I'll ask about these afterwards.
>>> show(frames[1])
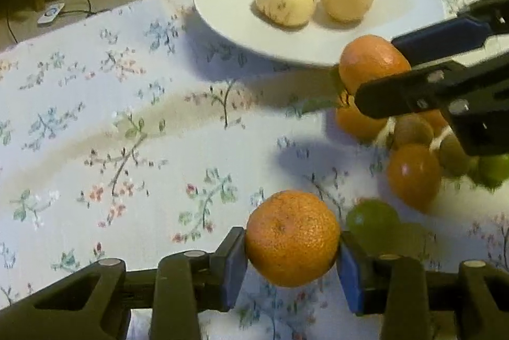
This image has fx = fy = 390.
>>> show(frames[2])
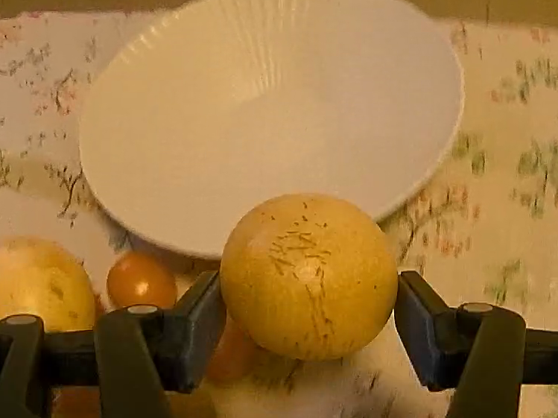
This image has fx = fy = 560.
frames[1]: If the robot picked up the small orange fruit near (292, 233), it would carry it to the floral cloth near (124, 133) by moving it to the left in the frame.
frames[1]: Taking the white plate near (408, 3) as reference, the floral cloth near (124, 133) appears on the left side in the photo.
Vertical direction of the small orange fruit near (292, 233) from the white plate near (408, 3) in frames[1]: down
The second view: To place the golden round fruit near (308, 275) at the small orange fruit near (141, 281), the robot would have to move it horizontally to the left in the image.
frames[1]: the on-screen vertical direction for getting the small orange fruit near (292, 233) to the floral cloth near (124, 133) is up
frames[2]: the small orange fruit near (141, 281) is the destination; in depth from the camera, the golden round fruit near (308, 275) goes farther
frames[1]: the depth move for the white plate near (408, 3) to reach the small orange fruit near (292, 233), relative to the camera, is closer
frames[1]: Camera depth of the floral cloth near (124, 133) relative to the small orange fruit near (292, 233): farther.
